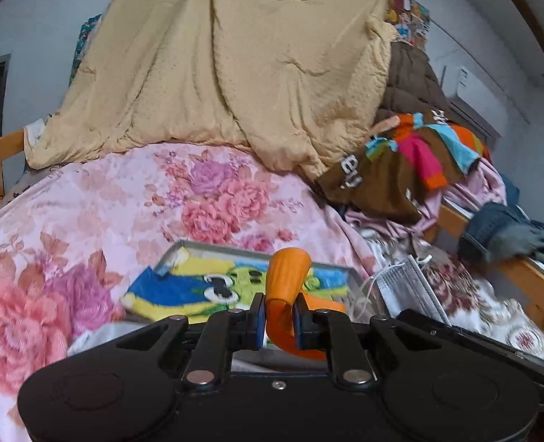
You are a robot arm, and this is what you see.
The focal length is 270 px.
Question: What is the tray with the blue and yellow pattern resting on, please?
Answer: On the bed

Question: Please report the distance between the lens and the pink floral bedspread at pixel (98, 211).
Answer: about 0.443 m

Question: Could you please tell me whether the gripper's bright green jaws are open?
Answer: The gripper's jaws are actually black, not bright green.

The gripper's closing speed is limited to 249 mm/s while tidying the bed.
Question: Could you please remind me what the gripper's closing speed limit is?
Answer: 249 mm/s

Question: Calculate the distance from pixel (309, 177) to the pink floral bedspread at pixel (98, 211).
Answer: about 0.576 m

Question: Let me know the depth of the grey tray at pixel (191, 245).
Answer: about 0.500 m

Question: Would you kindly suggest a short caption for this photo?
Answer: A black gripper above a bed

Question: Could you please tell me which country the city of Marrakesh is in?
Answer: Morocco

